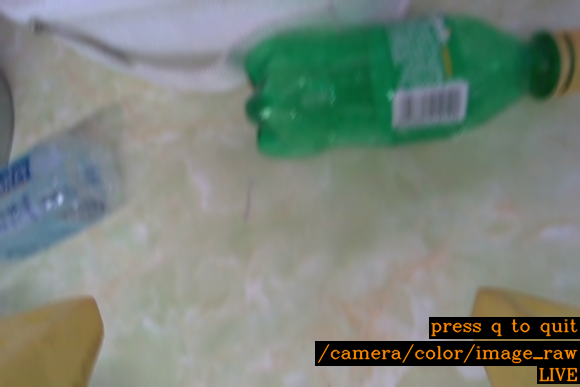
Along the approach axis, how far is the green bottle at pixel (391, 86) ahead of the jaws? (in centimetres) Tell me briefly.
9.1 centimeters from the fingertips.
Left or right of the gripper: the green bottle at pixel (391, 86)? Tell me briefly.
Hmm, right.
